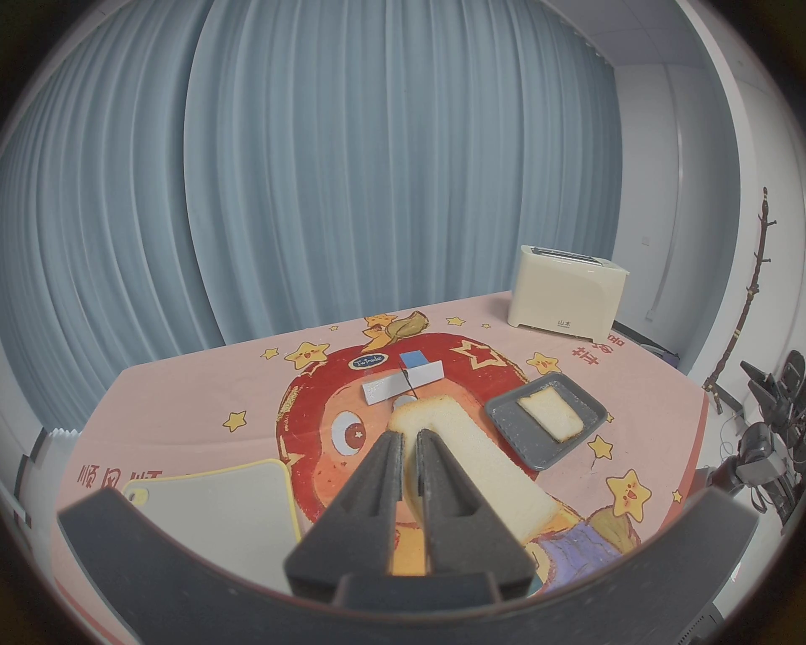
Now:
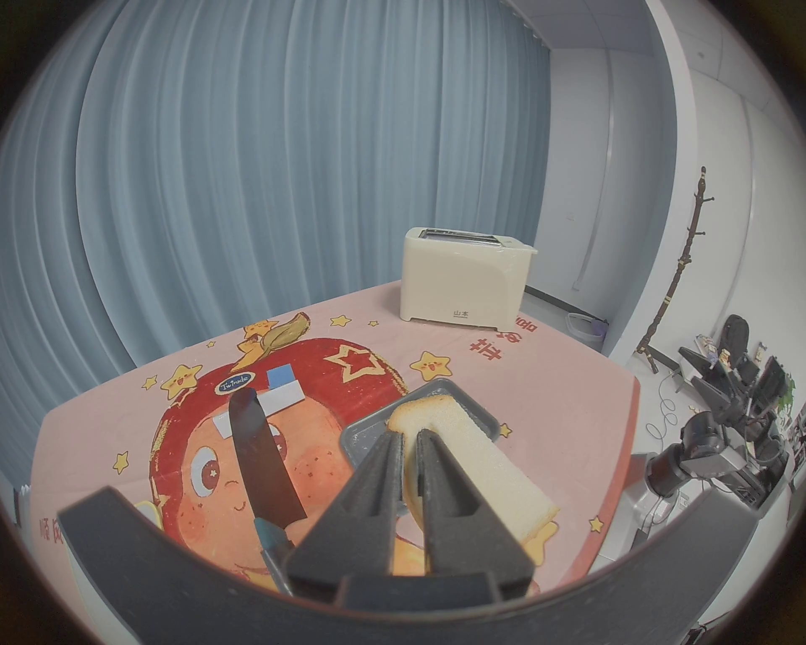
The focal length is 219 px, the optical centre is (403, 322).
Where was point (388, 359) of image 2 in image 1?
[507, 355]
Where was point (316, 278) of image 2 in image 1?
[405, 287]
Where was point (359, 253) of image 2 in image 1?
[446, 267]
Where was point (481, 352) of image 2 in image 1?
[582, 357]
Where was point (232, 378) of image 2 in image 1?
[364, 357]
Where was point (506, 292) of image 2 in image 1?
[604, 308]
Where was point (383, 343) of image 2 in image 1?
[498, 342]
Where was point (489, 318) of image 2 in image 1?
[587, 330]
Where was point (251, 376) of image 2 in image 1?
[384, 356]
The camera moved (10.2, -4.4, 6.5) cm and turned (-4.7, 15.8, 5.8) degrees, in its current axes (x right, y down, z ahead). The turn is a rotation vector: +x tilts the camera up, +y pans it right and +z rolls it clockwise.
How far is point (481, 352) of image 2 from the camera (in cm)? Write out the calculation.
Match in image 1: (582, 357)
Lens distortion: too large to triangulate
Estimated depth ≈ 35.0 cm
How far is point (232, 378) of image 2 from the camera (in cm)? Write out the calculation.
Match in image 1: (364, 357)
Lens distortion: too large to triangulate
Estimated depth ≈ 27.7 cm
